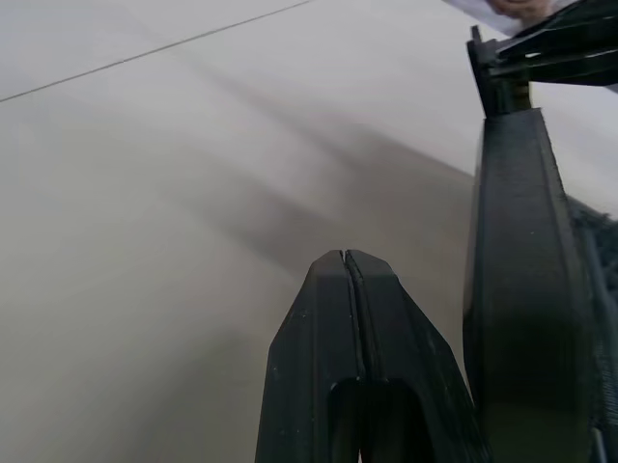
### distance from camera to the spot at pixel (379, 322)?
Around 66 millimetres.

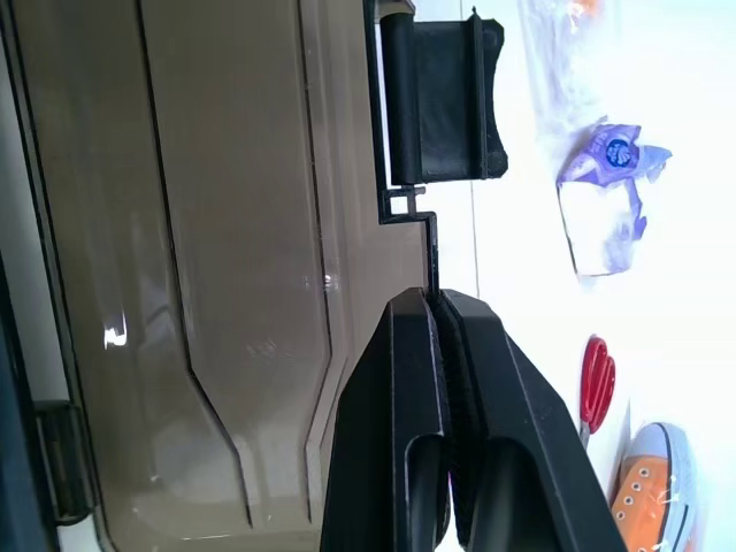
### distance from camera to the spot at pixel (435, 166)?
Around 94 millimetres.

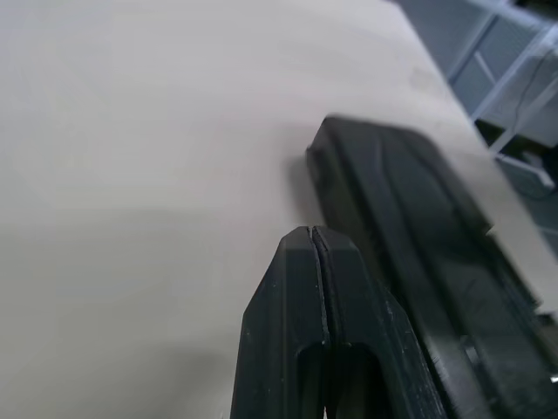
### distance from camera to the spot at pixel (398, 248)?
Around 138 millimetres.

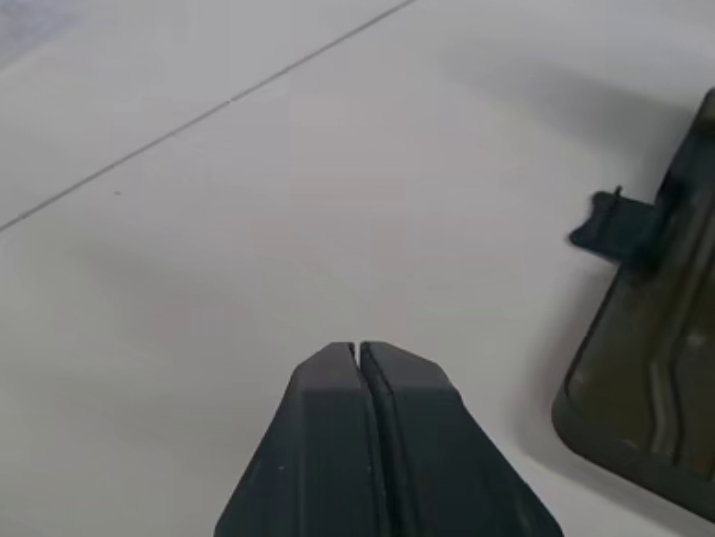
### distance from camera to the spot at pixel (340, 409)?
Around 73 millimetres.

